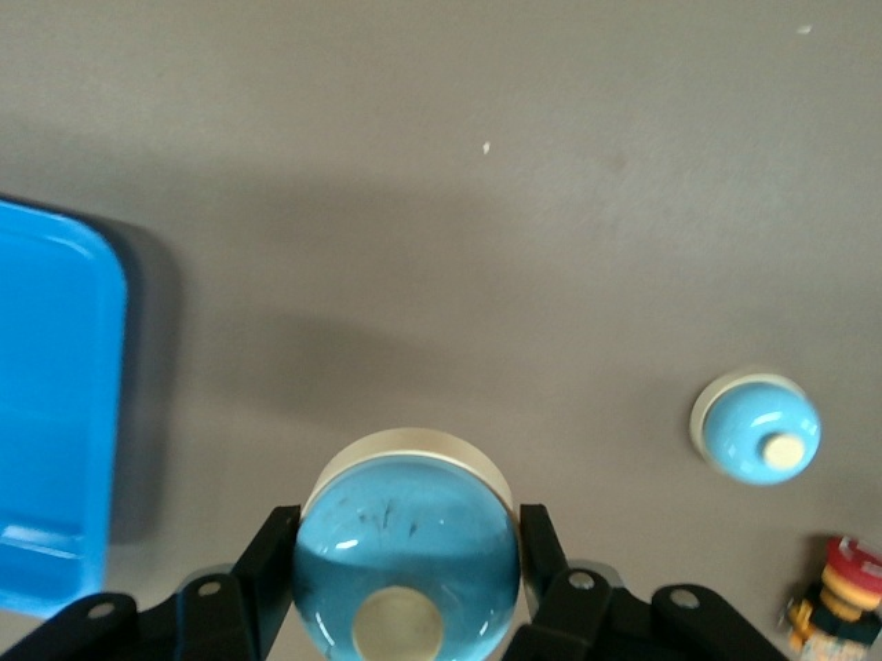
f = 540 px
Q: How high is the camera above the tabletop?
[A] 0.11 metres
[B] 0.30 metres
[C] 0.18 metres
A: [B] 0.30 metres
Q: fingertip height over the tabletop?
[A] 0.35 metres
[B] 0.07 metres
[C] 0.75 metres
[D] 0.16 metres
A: [D] 0.16 metres
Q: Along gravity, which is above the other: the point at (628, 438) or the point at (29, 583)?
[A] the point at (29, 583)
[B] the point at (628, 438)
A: [A] the point at (29, 583)
